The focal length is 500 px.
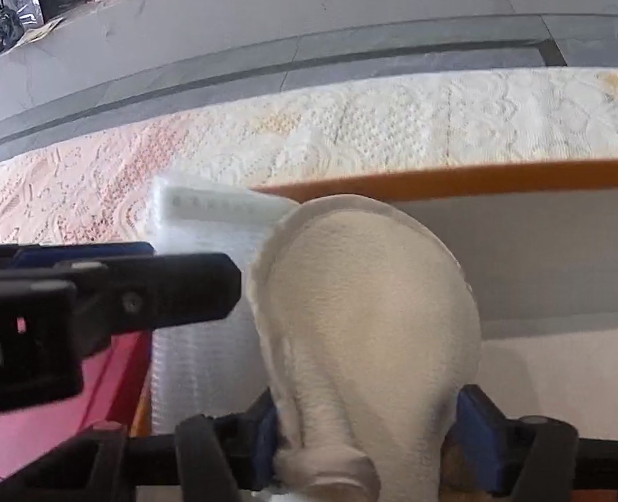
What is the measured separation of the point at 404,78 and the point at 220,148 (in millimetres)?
189

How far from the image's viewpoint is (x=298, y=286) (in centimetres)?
14.1

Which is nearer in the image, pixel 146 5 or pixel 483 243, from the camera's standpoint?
pixel 483 243

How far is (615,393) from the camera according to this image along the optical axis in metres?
0.223

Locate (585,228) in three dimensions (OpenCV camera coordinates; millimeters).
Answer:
(121, -11, 203)

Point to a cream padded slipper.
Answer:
(372, 333)

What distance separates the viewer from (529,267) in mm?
228

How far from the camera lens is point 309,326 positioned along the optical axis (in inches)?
5.36

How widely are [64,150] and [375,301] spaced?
58.2 cm

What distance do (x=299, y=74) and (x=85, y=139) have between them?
0.959 meters

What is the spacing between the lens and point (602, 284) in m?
0.229

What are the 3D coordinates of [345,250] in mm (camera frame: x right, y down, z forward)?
(10, 0, 144)

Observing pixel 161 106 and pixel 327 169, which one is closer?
pixel 327 169

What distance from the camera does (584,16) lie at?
4.335ft

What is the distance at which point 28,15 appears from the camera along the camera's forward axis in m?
1.824

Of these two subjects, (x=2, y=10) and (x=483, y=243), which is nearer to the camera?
(x=483, y=243)

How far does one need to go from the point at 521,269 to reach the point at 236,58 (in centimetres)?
158.9

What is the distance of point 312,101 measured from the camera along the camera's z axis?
48.9 centimetres
